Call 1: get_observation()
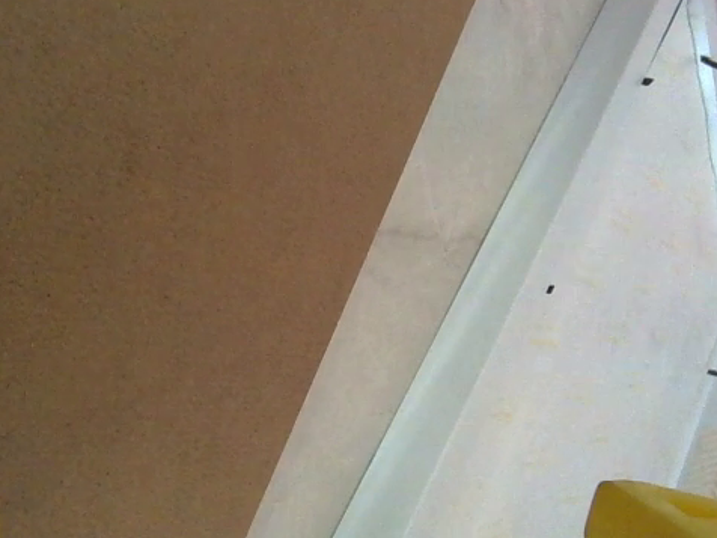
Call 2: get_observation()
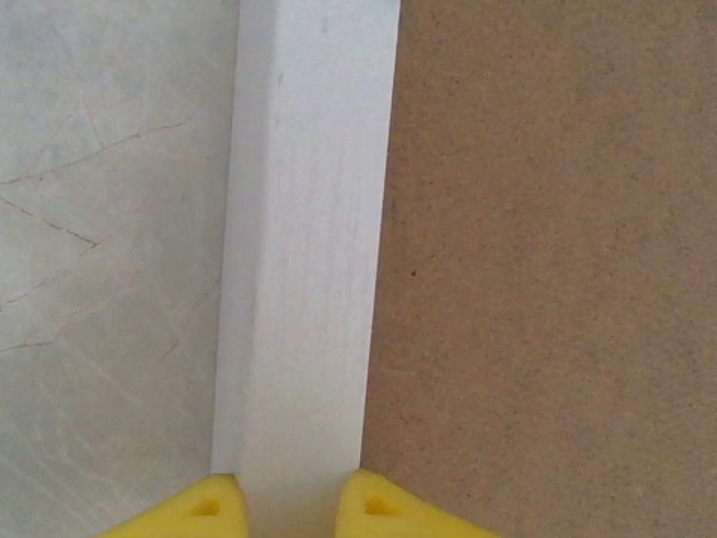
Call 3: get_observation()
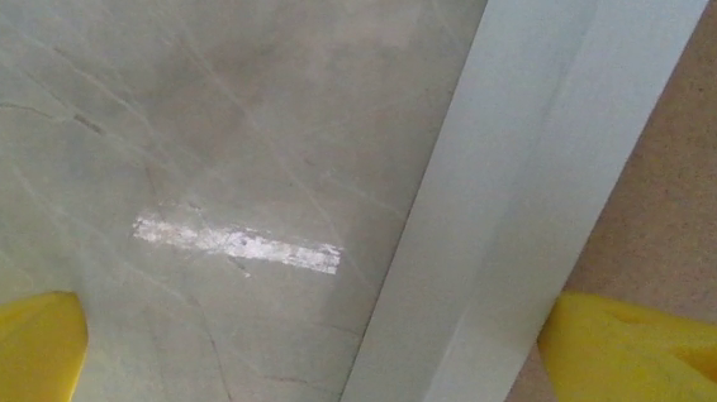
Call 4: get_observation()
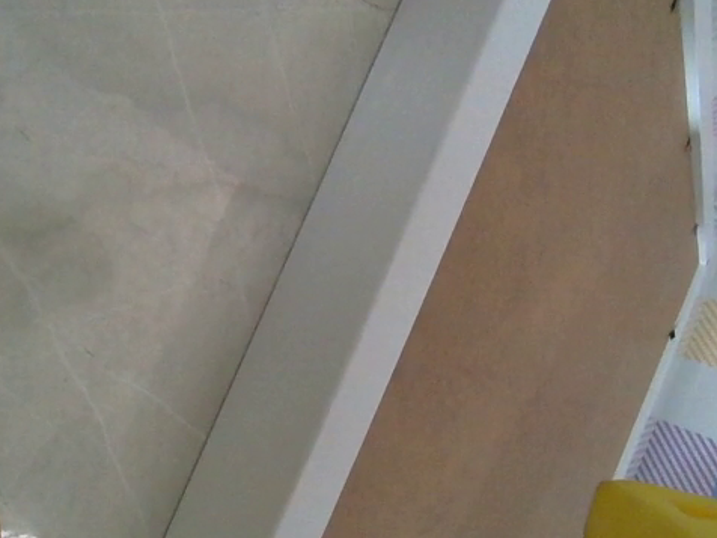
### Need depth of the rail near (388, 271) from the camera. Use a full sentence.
The range from the camera to the rail near (388, 271) is 11.3 cm.

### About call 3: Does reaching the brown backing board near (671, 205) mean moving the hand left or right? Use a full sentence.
Relative to the gripper, the brown backing board near (671, 205) is on the right.

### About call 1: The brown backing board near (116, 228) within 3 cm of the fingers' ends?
No

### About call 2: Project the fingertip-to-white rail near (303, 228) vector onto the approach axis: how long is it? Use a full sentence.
Along the gripper's pointing direction, the white rail near (303, 228) lies ahead of the fingertips by 1.5 cm.

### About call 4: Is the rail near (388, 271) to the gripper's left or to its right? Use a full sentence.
Relative to my fingers, the rail near (388, 271) is on my right.

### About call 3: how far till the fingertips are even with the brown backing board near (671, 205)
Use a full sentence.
The forward distance from the fingertips along the gripper's axis to the brown backing board near (671, 205) is 2.8 cm.

